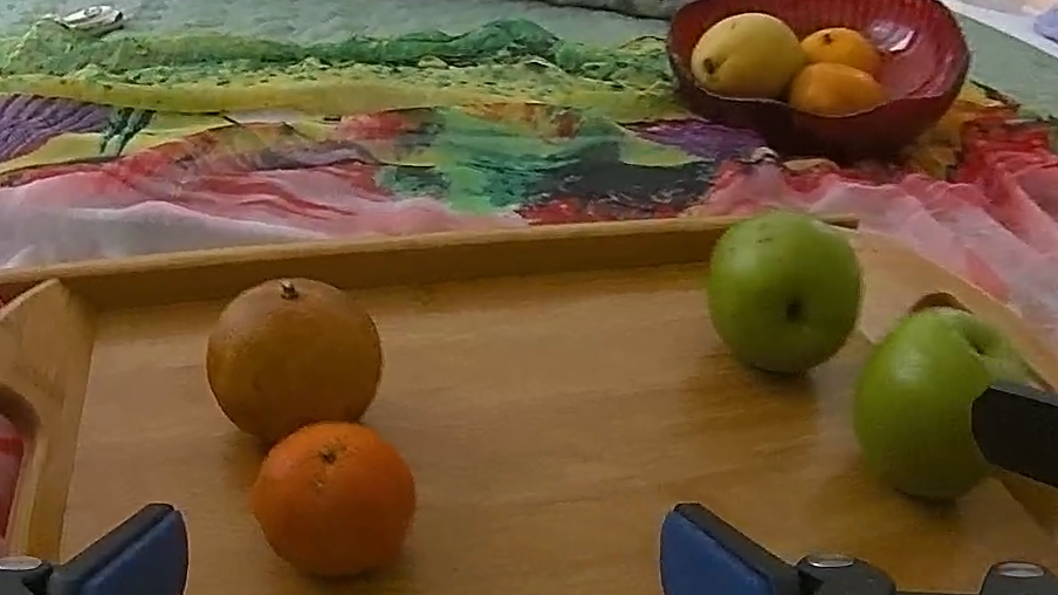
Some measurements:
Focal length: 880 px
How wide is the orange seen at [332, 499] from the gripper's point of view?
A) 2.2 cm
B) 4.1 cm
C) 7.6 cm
B

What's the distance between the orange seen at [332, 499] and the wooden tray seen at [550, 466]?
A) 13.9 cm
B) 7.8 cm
B

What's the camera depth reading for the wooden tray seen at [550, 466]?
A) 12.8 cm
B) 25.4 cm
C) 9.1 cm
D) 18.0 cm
B

